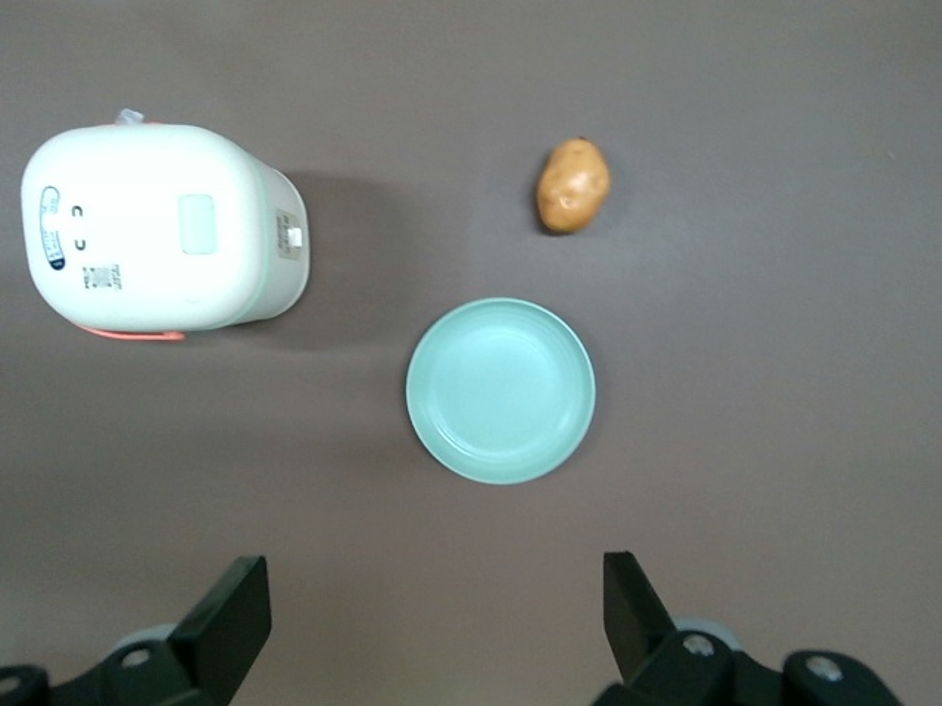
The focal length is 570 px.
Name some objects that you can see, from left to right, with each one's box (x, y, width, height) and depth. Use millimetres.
- white rice cooker: [22, 110, 289, 228]; 428 mm
- turquoise plate: [406, 299, 190, 185]; 612 mm
- brown potato: [537, 137, 74, 95]; 541 mm

